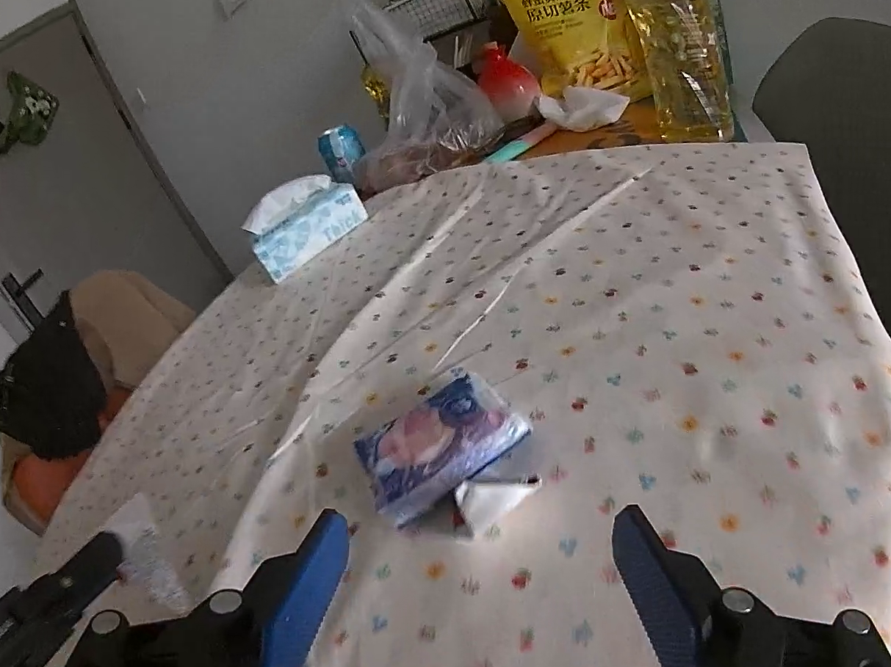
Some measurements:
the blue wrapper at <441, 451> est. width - 7.0 centimeters
